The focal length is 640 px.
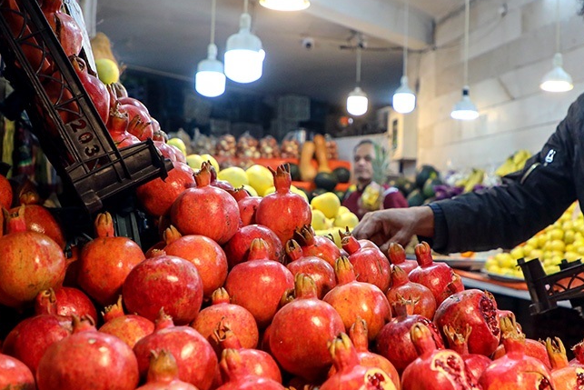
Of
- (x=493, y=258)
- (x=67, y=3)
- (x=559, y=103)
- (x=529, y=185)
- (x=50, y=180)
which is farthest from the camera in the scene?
(x=559, y=103)

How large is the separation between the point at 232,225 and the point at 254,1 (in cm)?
950

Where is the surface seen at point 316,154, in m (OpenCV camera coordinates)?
(0.34, -0.54, 8.49)

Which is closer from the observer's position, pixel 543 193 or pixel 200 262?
pixel 200 262

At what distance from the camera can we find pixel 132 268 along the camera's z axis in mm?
1117

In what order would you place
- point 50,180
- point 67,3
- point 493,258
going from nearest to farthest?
1. point 67,3
2. point 50,180
3. point 493,258

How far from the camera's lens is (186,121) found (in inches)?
607

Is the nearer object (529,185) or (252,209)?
(252,209)

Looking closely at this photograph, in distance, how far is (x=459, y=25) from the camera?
32.3ft

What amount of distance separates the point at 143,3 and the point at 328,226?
8.42 m

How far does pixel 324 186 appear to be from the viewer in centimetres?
779

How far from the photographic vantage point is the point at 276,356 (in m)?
1.00

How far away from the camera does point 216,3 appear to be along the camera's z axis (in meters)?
10.4

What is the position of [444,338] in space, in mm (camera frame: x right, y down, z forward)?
(275, 258, 1128)

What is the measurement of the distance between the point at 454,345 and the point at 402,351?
0.35ft

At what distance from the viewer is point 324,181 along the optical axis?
7765 millimetres

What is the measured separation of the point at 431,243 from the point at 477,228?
188 millimetres

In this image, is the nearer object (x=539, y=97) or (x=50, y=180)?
(x=50, y=180)

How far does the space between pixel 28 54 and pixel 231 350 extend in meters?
0.69

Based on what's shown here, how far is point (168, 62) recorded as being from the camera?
1414cm

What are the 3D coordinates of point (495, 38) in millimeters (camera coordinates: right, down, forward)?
(2868, -2200, 8832)

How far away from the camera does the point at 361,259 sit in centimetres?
129

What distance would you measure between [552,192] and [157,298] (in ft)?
6.48
